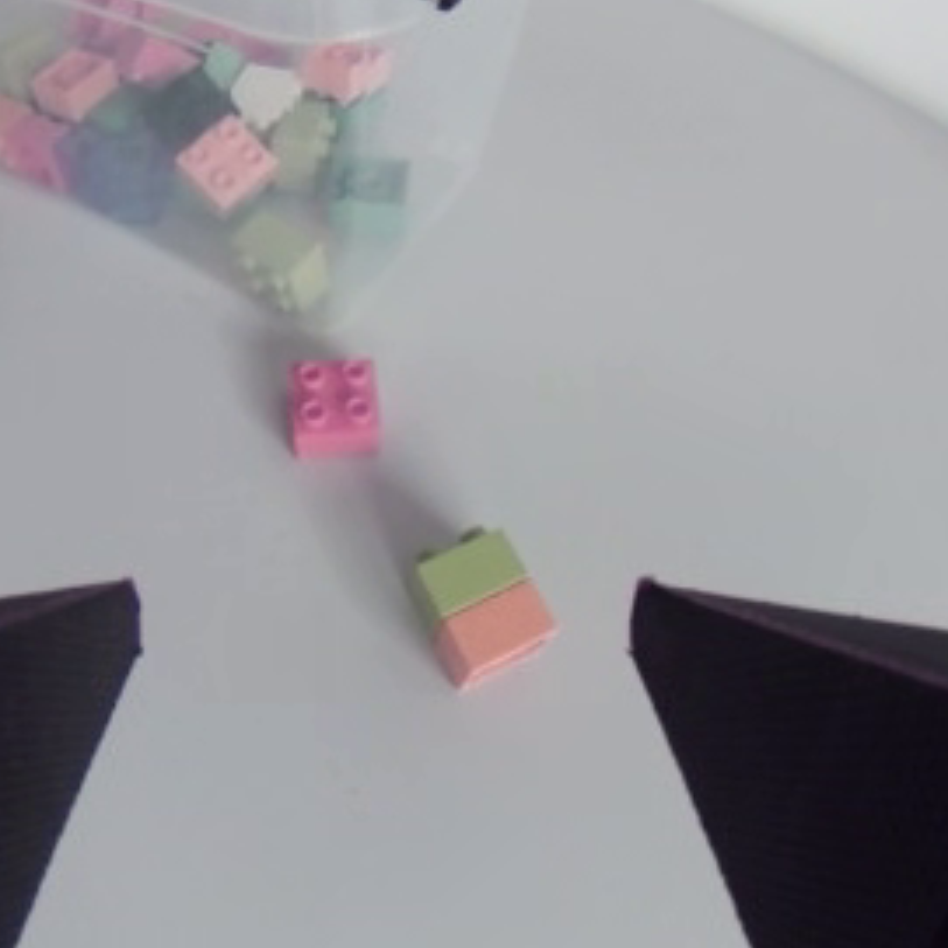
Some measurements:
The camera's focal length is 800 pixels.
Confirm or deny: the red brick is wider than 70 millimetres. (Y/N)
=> N
